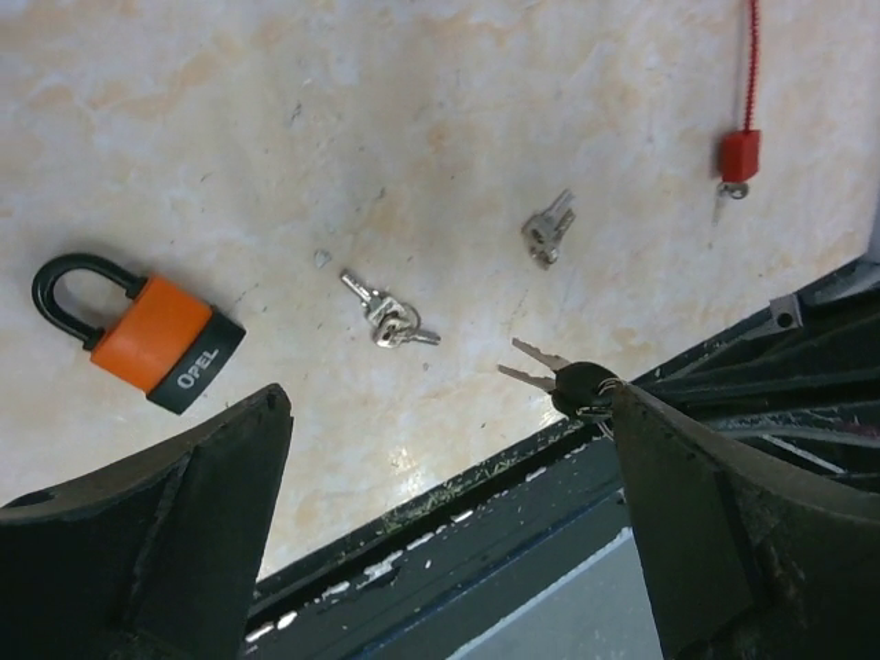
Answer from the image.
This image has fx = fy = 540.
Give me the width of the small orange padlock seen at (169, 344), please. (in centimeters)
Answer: Maybe 4.1 cm.
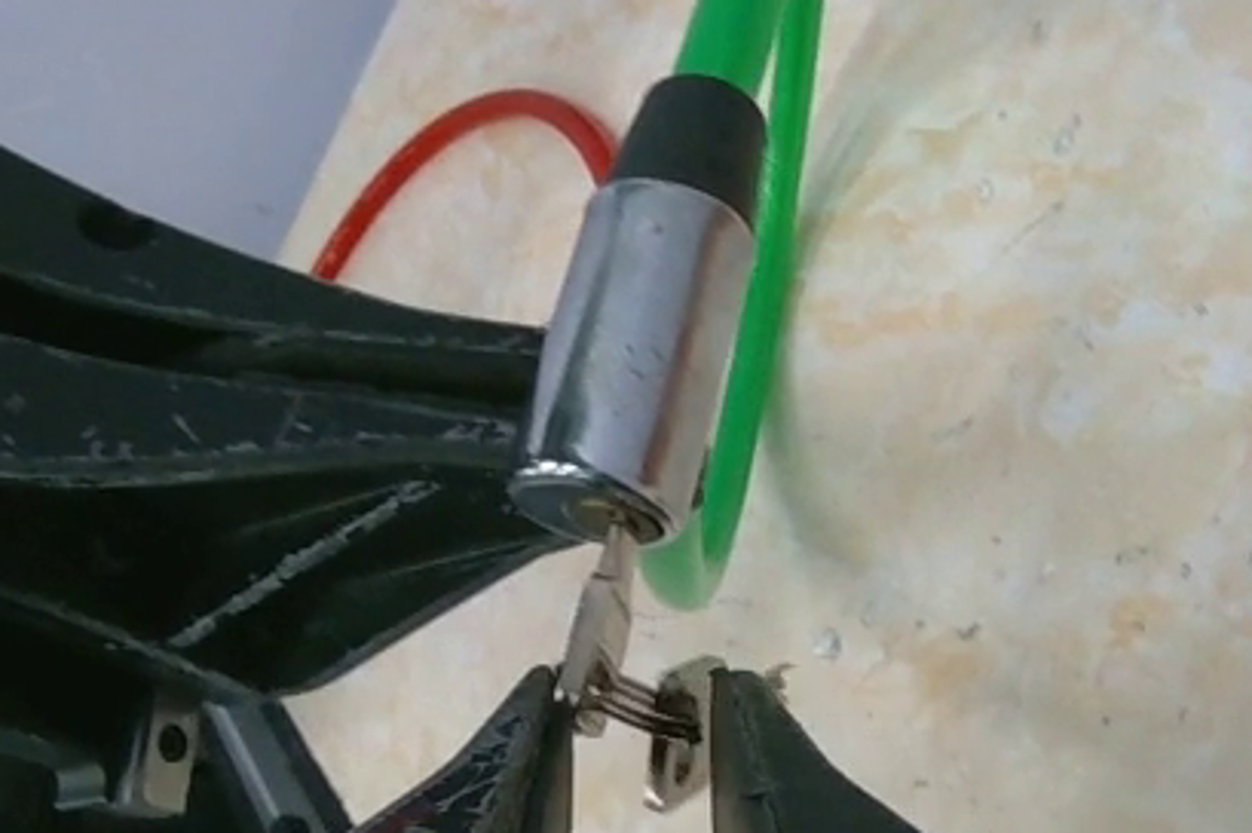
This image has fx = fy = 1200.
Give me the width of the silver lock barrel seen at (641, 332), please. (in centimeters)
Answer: Maybe 2.1 cm.
